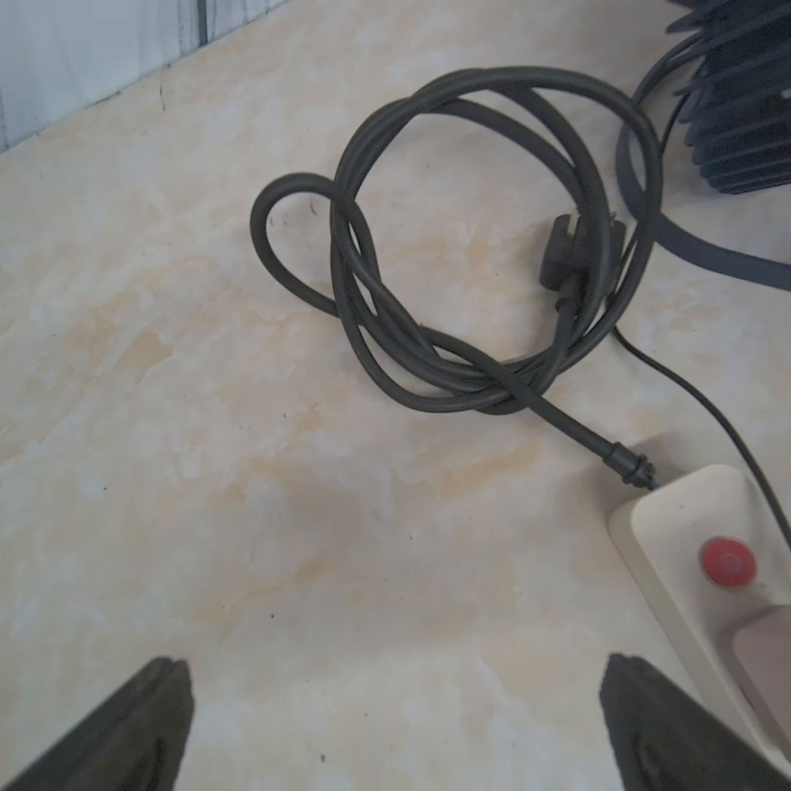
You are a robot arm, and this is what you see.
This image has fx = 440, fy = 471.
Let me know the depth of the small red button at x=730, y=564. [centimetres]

15.5

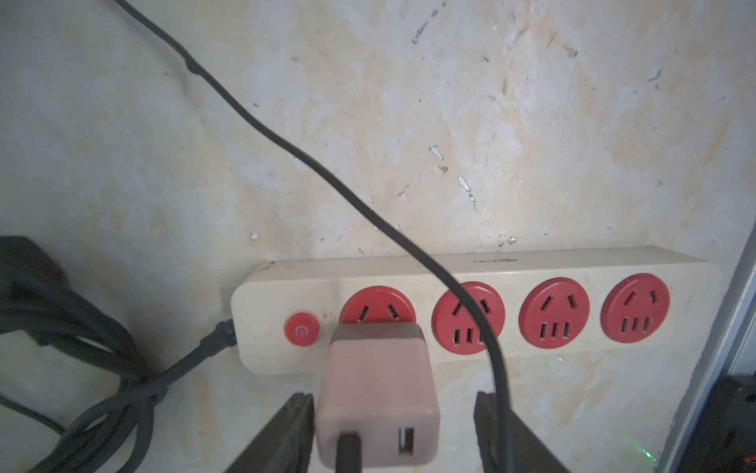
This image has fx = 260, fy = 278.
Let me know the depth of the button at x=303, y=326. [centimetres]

12.1

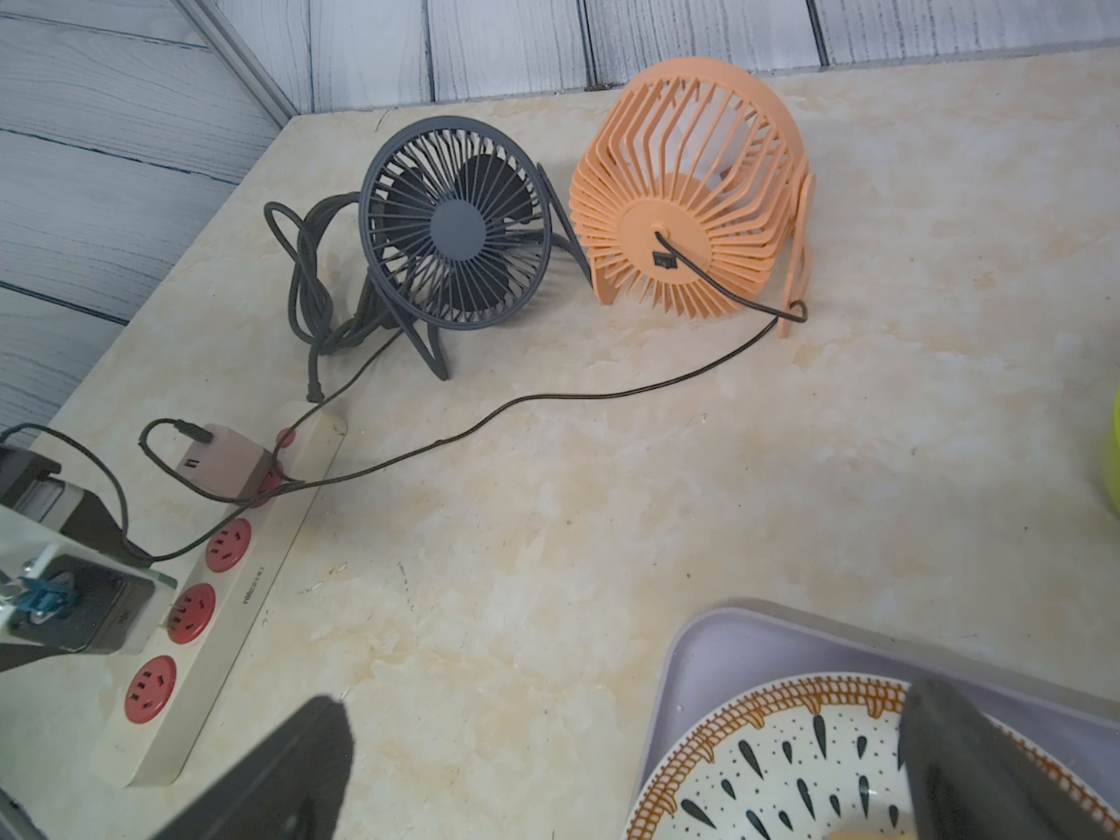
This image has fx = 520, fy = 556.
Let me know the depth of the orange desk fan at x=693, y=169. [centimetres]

29.2

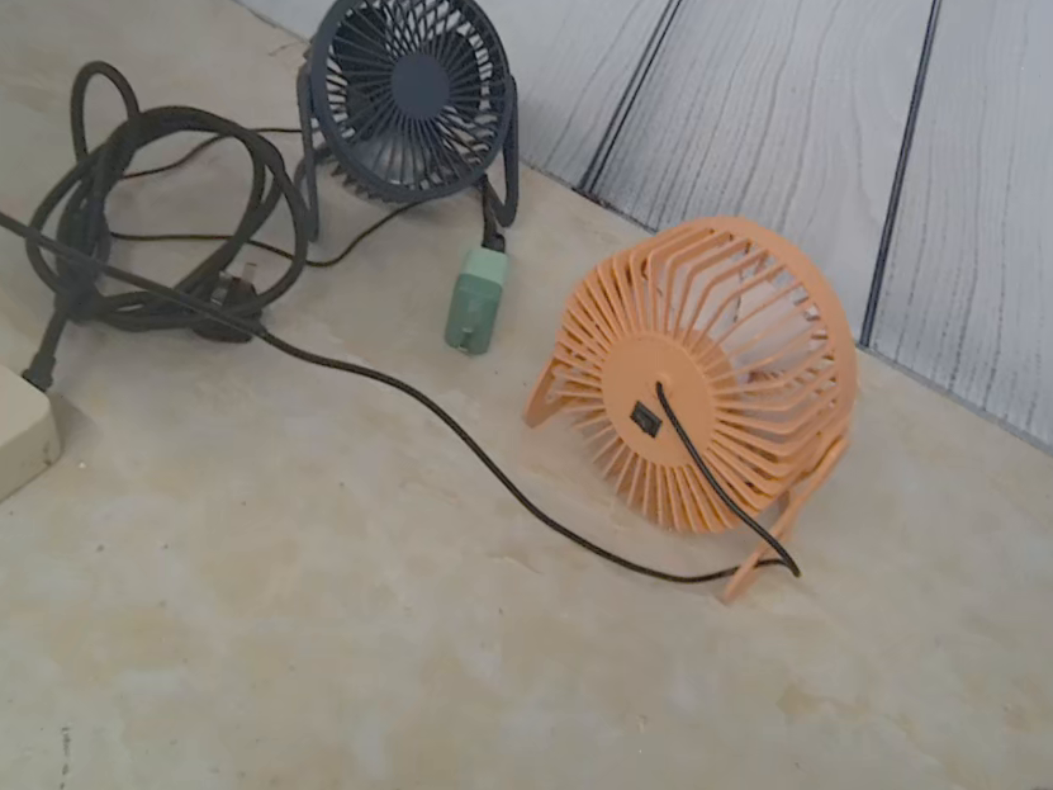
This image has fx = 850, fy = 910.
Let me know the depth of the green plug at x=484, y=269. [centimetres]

47.0

